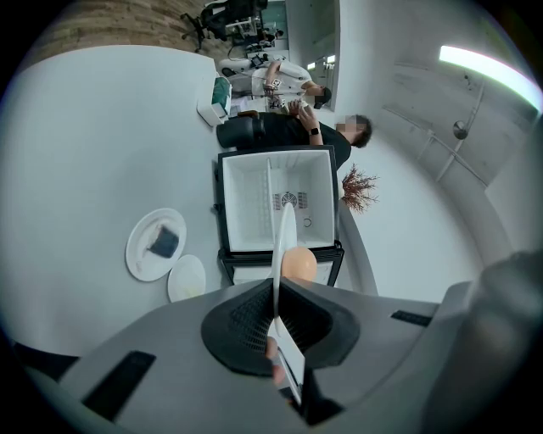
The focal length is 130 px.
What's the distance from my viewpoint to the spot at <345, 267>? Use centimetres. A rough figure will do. About 73 cm.
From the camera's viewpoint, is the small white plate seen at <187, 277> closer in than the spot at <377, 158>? Yes
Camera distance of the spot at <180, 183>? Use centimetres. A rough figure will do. That's 30 cm.
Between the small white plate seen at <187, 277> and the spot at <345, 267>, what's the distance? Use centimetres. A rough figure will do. Close to 84 cm.
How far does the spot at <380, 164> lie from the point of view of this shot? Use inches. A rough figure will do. Around 45 in.
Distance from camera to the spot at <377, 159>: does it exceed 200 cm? No
